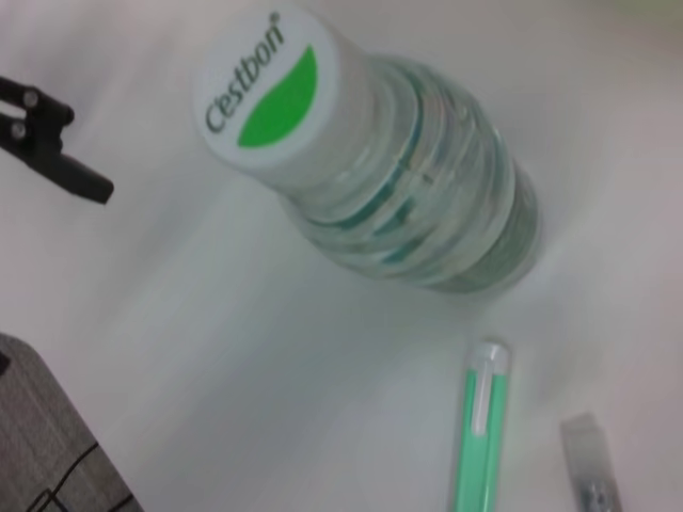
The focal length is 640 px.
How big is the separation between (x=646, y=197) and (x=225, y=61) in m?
0.19

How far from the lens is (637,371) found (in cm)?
24.7

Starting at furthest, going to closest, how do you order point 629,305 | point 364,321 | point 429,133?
1. point 364,321
2. point 629,305
3. point 429,133

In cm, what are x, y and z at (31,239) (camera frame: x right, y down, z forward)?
(-18.5, -1.1, 38.0)

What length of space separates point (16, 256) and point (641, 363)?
33.7cm

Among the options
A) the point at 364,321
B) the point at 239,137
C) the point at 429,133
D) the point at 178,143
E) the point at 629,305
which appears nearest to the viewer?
the point at 239,137

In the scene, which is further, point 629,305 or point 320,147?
point 629,305

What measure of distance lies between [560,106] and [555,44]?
0.088 ft

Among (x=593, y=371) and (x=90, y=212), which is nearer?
(x=593, y=371)

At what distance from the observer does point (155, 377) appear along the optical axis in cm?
33.5

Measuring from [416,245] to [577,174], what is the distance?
12.6 centimetres

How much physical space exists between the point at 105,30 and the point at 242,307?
7.34 inches

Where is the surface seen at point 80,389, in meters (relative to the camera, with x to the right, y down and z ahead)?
(-0.145, 0.072, 0.353)

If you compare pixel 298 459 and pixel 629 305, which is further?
pixel 298 459

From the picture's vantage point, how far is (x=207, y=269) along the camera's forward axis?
33.0 cm

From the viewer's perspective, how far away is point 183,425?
325mm

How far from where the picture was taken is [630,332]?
24.9 cm

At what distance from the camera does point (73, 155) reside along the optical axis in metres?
0.37

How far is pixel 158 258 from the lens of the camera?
1.125 feet

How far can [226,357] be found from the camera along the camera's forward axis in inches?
12.59

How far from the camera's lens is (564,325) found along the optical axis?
25.9cm

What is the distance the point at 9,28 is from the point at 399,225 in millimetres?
361

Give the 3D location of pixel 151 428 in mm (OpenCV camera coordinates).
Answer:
(-101, 87, 333)
